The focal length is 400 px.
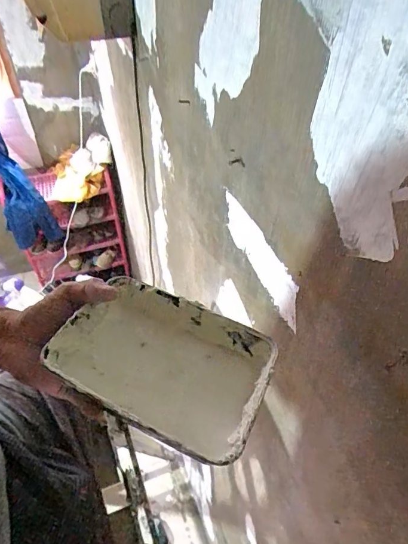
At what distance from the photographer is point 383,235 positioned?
0.275 meters

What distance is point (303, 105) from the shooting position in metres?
0.336

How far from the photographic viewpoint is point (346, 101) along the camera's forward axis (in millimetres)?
277

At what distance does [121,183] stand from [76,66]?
0.607 m

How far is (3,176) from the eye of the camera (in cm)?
215.3

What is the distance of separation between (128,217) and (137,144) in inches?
47.90

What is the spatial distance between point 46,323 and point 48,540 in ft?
0.732

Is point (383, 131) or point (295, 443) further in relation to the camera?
point (295, 443)

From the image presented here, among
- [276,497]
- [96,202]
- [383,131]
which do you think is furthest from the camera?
[96,202]

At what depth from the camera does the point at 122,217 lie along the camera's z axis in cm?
240.0

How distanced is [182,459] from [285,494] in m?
1.529

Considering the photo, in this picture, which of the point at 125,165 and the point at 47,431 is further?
the point at 125,165

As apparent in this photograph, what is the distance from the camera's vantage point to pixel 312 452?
488mm

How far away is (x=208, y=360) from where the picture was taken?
0.369 meters

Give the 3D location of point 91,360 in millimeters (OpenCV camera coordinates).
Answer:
(-98, 77, 351)

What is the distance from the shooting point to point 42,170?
241.9 centimetres

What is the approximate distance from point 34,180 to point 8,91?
487mm

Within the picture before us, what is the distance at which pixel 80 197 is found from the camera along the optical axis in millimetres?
2171

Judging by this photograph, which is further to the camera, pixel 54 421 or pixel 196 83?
pixel 196 83

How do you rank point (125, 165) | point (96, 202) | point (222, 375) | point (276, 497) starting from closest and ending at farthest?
1. point (222, 375)
2. point (276, 497)
3. point (125, 165)
4. point (96, 202)

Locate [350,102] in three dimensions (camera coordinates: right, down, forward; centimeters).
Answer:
(10.0, -11.5, 27.4)

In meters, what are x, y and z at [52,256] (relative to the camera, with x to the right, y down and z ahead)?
(-0.909, -0.095, 2.421)

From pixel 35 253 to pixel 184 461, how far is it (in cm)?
147.9
